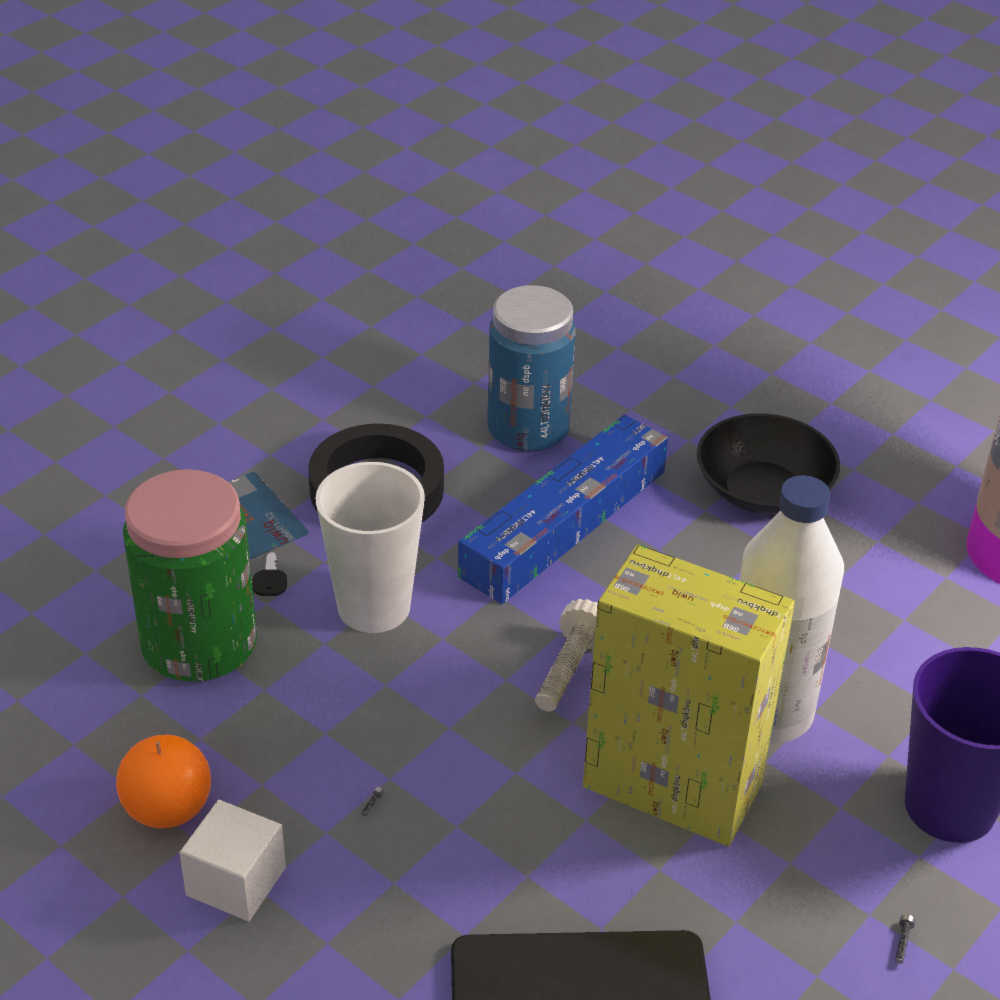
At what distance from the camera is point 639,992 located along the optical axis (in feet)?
3.558

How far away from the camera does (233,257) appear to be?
1662mm

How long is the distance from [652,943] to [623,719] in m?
0.138

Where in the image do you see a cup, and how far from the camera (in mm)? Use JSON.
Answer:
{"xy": [949, 763], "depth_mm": 1125}

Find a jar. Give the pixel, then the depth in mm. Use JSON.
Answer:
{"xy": [530, 368], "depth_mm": 1404}

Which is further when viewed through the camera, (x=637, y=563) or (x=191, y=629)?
(x=191, y=629)

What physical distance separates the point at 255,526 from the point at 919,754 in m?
0.531

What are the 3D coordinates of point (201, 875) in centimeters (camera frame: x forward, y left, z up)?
(111.5, 18.2, -22.9)

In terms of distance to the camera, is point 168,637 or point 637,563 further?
point 168,637

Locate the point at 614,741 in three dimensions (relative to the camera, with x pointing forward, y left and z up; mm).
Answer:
(1166, -73, -154)

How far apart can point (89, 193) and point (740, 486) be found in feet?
2.332

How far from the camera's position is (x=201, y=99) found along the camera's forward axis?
1.873m

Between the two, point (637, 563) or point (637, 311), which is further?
point (637, 311)

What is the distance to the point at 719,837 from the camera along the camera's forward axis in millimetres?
1174

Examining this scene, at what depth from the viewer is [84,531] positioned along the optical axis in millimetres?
1385

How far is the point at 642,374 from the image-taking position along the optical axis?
5.069 ft

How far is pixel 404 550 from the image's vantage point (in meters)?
1.260

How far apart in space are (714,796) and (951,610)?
29.3 cm

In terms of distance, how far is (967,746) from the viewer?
1.106m
